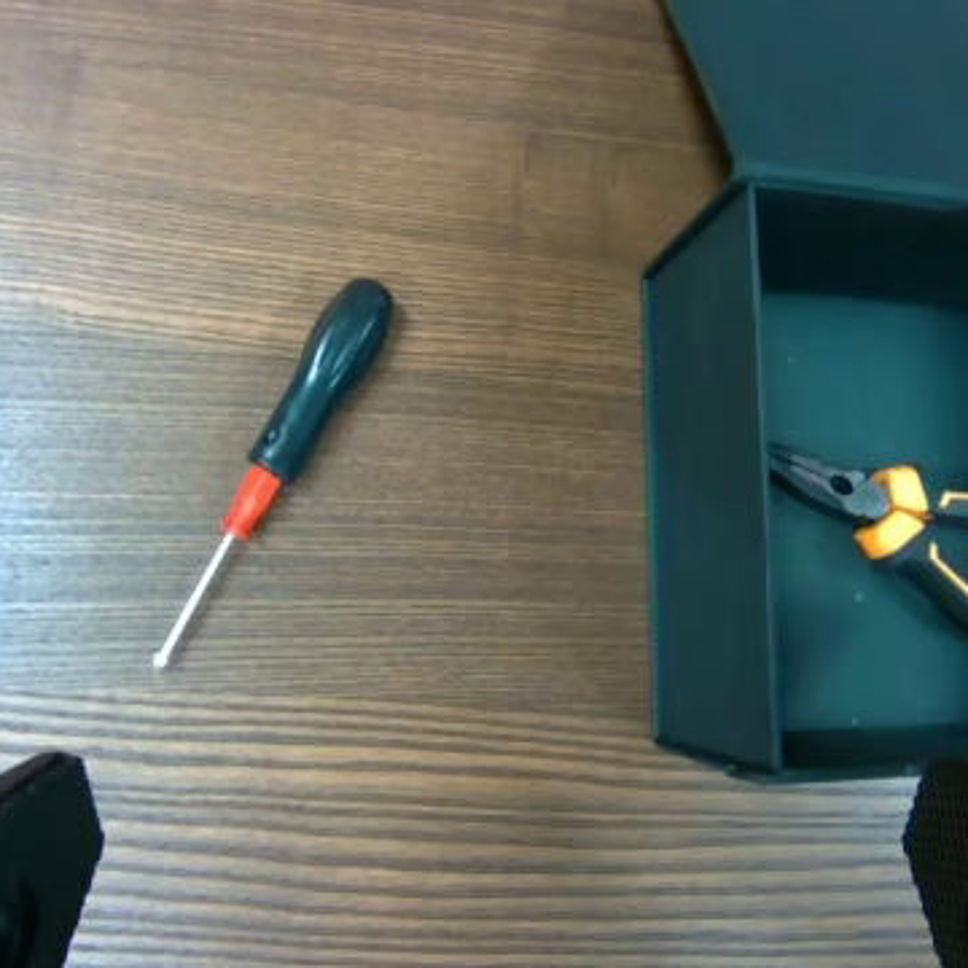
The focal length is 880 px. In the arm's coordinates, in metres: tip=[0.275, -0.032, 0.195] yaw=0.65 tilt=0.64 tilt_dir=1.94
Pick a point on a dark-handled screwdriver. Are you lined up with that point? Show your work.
Dark-handled screwdriver: pixel (350, 332)
Going straight down, the gripper lands at: (376, 677)
Gap right in the picture: about -0.013 m
Gap up in the picture: about 0.114 m
Picture right, in the arm's axes = (cos(yaw), sin(yaw)) = (cos(0.65), sin(0.65)) = (0.796, 0.605)
Picture up, in the arm's axes = (-sin(yaw), cos(yaw)) = (-0.605, 0.796)
Move = gap right * picture right + gap up * picture up = -0.013 * (0.796, 0.605) + 0.114 * (-0.605, 0.796) = (-0.079, 0.083) m
New position = tip + move = (0.275, -0.032) + (-0.079, 0.083) = (0.196, 0.051) m
Length of the move = sqrt((-0.079)^2 + 0.083^2) = 0.115 m
Lined up (within 0.02 m)? 0.115 >= 0.02, so no
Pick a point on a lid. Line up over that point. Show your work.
Lid: pixel (934, 98)
Going straight down, the gripper lands at: (376, 677)
Gap right in the picture: about 0.189 m
Gap up in the picture: about 0.208 m
Picture right, in the arm's axes = (cos(yaw), sin(yaw)) = (cos(0.65), sin(0.65)) = (0.796, 0.605)
Picture up, in the arm's axes = (-sin(yaw), cos(yaw)) = (-0.605, 0.796)
Move = gap right * picture right + gap up * picture up = 0.189 * (0.796, 0.605) + 0.208 * (-0.605, 0.796) = (0.025, 0.280) m
New position = tip + move = (0.275, -0.032) + (0.025, 0.280) = (0.300, 0.248) m
Length of the move = sqrt(0.025^2 + 0.280^2) = 0.281 m
Lined up before the move (within 0.02 m)? 0.281 >= 0.02, so no
